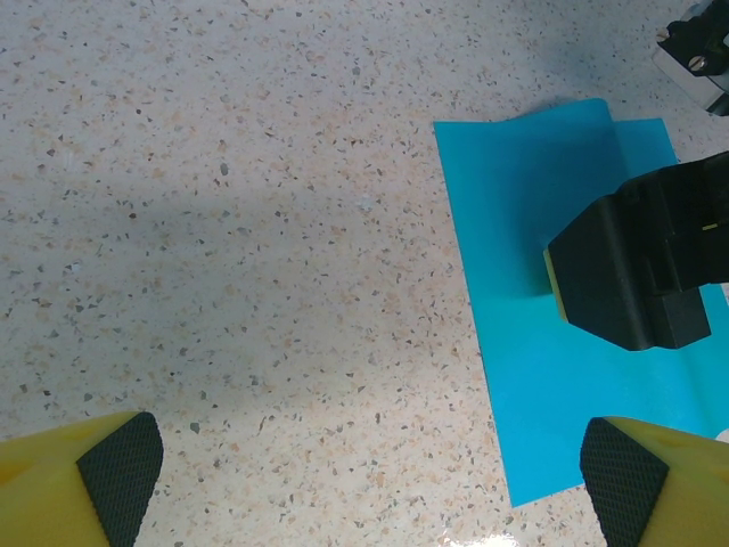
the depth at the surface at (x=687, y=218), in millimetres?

157 millimetres or so.

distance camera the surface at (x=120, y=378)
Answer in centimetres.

16 centimetres.

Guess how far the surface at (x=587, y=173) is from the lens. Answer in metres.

The surface at (x=587, y=173) sits about 0.25 metres away.

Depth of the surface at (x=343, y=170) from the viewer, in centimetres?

Estimated at 21 centimetres.

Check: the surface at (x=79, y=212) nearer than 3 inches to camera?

Nope

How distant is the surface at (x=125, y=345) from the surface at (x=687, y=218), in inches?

Best guess: 8 inches.

